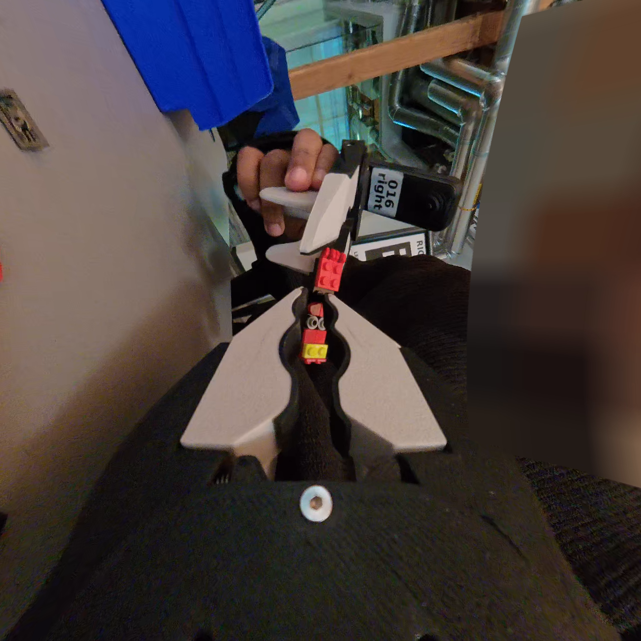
which is nearer, the surface at <463, 241> or the surface at <175, 123>
(A) the surface at <175, 123>
(B) the surface at <463, 241>
=> A
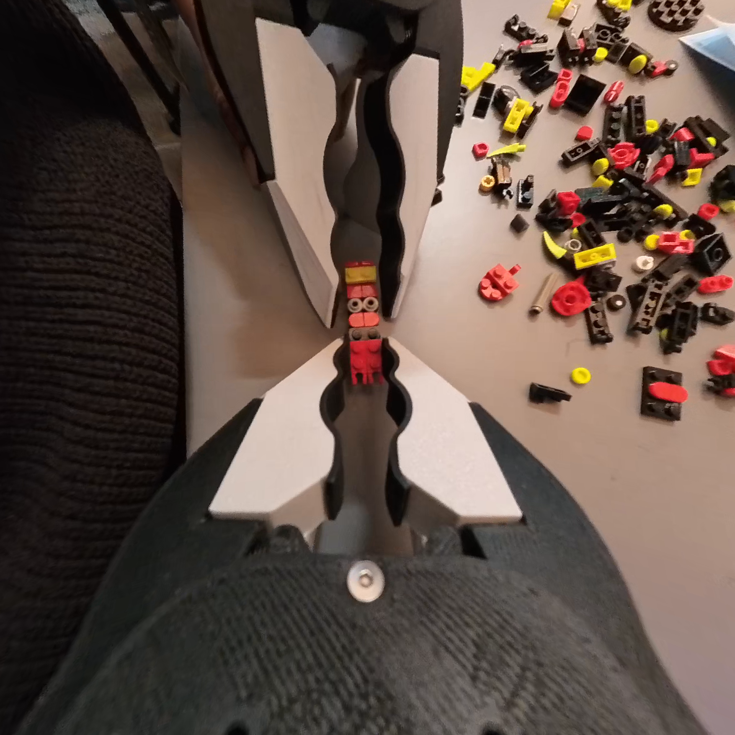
which is nearer, the surface at <33, 146> or the surface at <425, 427>
(A) the surface at <33, 146>
(B) the surface at <425, 427>
=> B
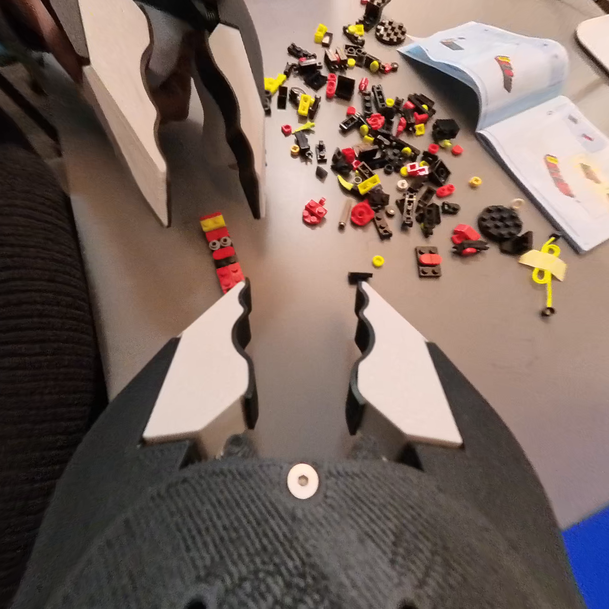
which is nearer, the surface at <337, 61> or the surface at <105, 174>
(A) the surface at <337, 61>
(B) the surface at <105, 174>
=> B
